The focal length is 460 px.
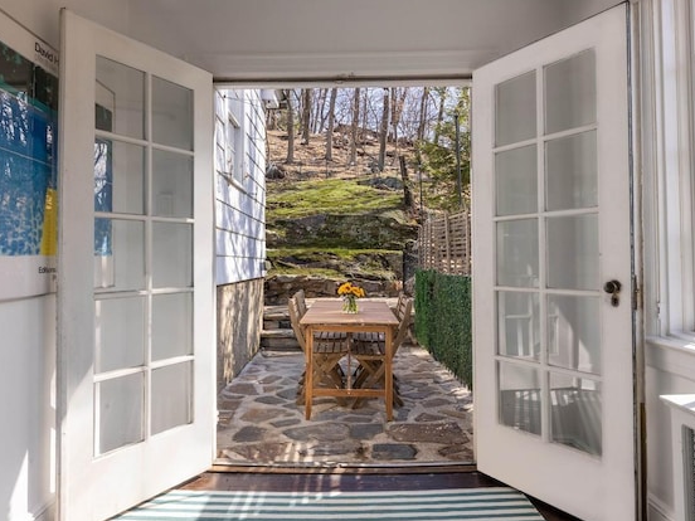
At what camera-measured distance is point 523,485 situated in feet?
8.27

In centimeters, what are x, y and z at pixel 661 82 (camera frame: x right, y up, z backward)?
(144, 82, -216)

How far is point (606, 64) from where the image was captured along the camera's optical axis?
7.30 feet

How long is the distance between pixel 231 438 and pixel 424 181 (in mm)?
10304

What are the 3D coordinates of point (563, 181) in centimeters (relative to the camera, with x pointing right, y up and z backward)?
(111, 41, -242)

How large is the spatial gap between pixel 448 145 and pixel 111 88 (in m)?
8.17

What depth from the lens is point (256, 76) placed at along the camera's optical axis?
2.86 meters

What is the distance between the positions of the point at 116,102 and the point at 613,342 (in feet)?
8.95

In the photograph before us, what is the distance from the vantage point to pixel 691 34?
209 cm

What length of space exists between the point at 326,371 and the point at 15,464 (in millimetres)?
2393

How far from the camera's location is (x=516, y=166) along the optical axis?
8.46 ft

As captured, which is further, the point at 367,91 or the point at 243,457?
the point at 367,91

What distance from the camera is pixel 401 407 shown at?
13.5 ft

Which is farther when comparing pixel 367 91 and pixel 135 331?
pixel 367 91

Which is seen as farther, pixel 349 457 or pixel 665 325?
pixel 349 457

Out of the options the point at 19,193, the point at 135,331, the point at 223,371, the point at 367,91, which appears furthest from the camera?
the point at 367,91

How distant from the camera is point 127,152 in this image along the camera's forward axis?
2412mm

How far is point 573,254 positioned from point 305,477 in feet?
6.46

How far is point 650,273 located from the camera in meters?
2.20

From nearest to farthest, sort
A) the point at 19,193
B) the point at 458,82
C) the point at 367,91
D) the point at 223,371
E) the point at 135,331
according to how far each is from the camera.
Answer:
the point at 19,193, the point at 135,331, the point at 458,82, the point at 223,371, the point at 367,91

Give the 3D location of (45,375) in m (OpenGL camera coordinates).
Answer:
(-1.41, -0.54, -2.14)

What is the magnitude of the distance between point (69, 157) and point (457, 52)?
87.2 inches

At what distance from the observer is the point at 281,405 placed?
4173 millimetres
